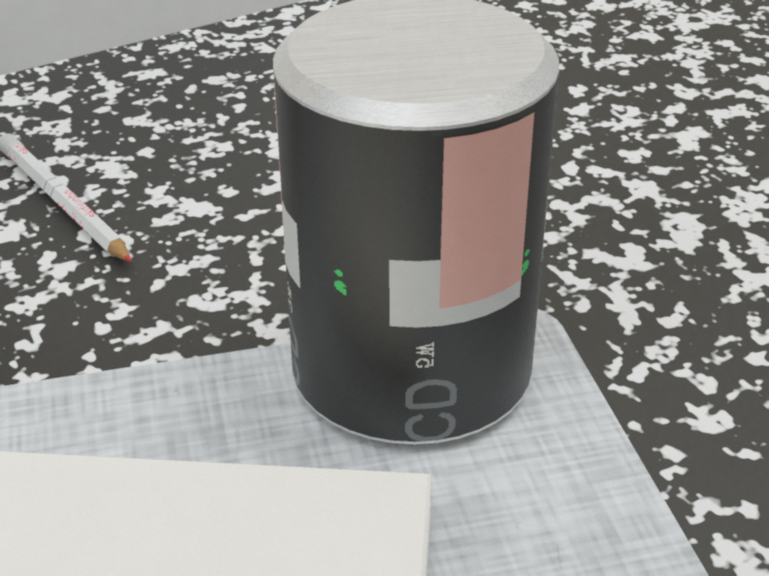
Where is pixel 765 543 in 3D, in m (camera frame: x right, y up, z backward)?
(0.102, -0.068, -0.319)

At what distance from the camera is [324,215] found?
1.001ft

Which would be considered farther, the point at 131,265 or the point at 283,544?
the point at 131,265

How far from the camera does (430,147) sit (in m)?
0.284

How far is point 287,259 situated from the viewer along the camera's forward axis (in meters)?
0.335

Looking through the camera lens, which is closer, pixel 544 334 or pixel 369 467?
pixel 369 467

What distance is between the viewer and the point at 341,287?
0.315 metres

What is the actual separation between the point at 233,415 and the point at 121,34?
48.2 cm

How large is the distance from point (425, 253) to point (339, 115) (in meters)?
0.042

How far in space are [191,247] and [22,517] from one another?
15.6 centimetres

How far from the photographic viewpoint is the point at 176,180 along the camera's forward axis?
1.546 feet

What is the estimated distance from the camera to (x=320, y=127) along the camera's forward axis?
0.952 feet

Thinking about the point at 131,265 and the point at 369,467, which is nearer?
the point at 369,467

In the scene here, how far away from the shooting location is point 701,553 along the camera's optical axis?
0.316 m

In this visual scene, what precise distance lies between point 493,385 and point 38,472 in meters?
0.125

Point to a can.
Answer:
(414, 211)

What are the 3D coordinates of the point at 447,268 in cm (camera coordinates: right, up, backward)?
(1.6, 0.5, -30.6)

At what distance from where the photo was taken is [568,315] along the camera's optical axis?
15.74 inches
